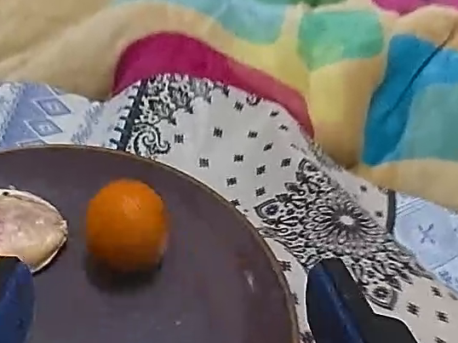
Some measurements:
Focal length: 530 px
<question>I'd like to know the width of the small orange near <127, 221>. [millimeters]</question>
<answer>34</answer>
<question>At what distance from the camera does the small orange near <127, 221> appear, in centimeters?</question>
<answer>21</answer>
